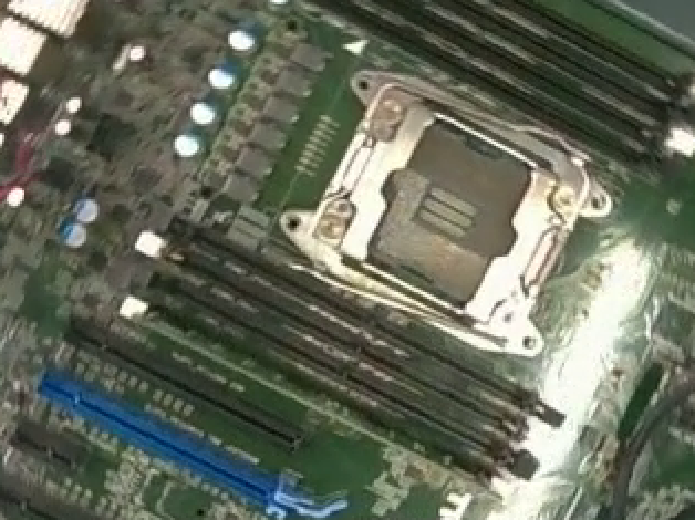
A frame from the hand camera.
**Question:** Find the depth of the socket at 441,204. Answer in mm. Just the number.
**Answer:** 311

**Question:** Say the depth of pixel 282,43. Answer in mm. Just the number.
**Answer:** 310

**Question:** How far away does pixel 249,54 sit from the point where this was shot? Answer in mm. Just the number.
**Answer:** 307

